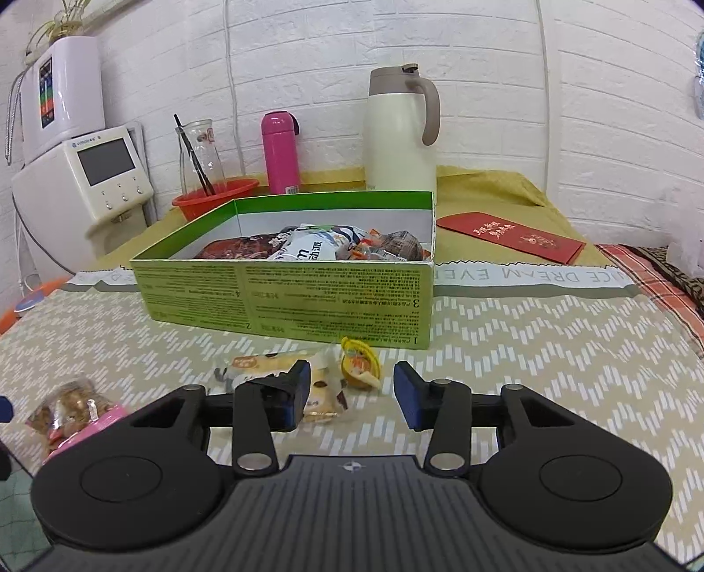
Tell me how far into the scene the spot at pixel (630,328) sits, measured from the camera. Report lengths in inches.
8.5 inches

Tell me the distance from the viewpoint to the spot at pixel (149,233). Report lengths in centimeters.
60.9 centimeters

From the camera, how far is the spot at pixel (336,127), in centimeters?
61.9 centimeters

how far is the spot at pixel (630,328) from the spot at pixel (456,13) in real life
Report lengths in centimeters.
62.7 centimeters

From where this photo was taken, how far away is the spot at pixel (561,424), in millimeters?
63 millimeters

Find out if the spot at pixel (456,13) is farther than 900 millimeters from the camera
No

